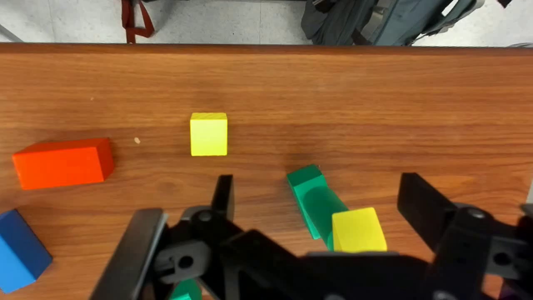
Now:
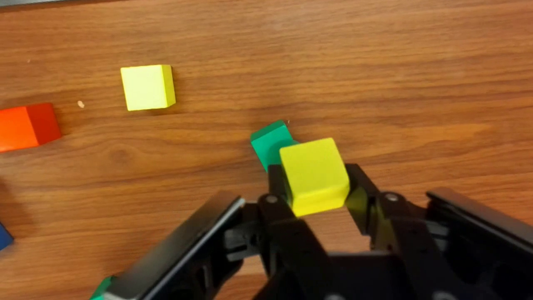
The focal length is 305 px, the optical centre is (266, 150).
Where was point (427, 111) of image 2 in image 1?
[429, 164]
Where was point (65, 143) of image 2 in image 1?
[117, 174]
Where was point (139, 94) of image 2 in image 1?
[204, 142]
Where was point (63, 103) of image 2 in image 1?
[120, 138]
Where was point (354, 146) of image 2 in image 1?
[369, 188]
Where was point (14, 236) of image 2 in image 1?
[53, 256]
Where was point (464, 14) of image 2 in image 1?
[466, 92]
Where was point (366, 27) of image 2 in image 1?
[391, 95]
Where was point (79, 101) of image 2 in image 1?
[135, 138]
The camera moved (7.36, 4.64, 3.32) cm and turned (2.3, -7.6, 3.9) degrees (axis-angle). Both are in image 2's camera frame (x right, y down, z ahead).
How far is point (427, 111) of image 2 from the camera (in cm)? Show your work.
Match in image 1: (429, 164)
Lens distortion: small
Without the rotation = (429, 164) rotated by (-2.3, 7.6, -3.9) degrees = (487, 164)
Disparity in x = 487 - 427 = 60 px
Pixels from centre = 487 - 266 = 221 px
Depth = (focal length * move right - pixels from centre * move ahead) / disparity = (305 * 7.36 - 221 * 3.32) / 60 = (2244.8 - 733.72) / 60 = 1511.08 / 60 = 25.2 cm
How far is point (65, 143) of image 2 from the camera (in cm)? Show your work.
Match in image 1: (117, 174)
Lens distortion: small
Without the rotation = (117, 174) rotated by (-2.3, 7.6, -3.9) degrees = (166, 193)
Disparity in x = 166 - 65 = 101 px
Pixels from centre = 166 - 266 = -100 px
Depth = (focal length * move right - pixels from centre * move ahead) / disparity = (305 * 7.36 - (-100) * 3.32) / 101 = (2244.8 - (-332)) / 101 = 2576.8 / 101 = 25.5 cm
